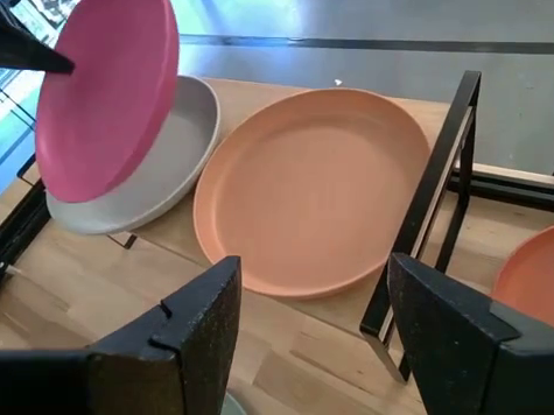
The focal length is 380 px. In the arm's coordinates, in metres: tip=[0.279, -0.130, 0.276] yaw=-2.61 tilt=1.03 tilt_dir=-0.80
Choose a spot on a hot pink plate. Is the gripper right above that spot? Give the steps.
Hot pink plate: at (105, 104)
Going straight down, the gripper lands at: (389, 372)
Gap right in the image ≈ -0.190 m
Gap up in the image ≈ 0.208 m
Image right, in the arm's axes = (cos(yaw), sin(yaw)) = (cos(-2.61), sin(-2.61)) = (-0.862, -0.507)
Image up, in the arm's axes = (-sin(yaw), cos(yaw)) = (0.507, -0.862)
Move = gap right × image right + gap up × image up = -0.190 × (-0.862, -0.507) + 0.208 × (0.507, -0.862) = (0.269, -0.083) m
New position = tip + move = (0.279, -0.130) + (0.269, -0.083) = (0.548, -0.213) m
Distance to move = √(0.269² + (-0.083)²) = 0.282 m
Lined up (within 0.02 m)? 0.282 ≥ 0.02, so no
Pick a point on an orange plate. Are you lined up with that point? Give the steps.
Orange plate: at (313, 171)
Going straight down, the gripper lands at: (389, 372)
Gap right in the image ≈ -0.035 m
Gap up in the image ≈ 0.155 m
Image right, in the arm's axes = (cos(yaw), sin(yaw)) = (cos(-2.61), sin(-2.61)) = (-0.862, -0.507)
Image up, in the arm's axes = (-sin(yaw), cos(yaw)) = (0.507, -0.862)
Move = gap right × image right + gap up × image up = -0.035 × (-0.862, -0.507) + 0.155 × (0.507, -0.862) = (0.109, -0.116) m
New position = tip + move = (0.279, -0.130) + (0.109, -0.116) = (0.388, -0.246) m
Distance to move = √(0.109² + (-0.116)²) = 0.159 m
Lined up (within 0.02 m)? 0.159 ≥ 0.02, so no
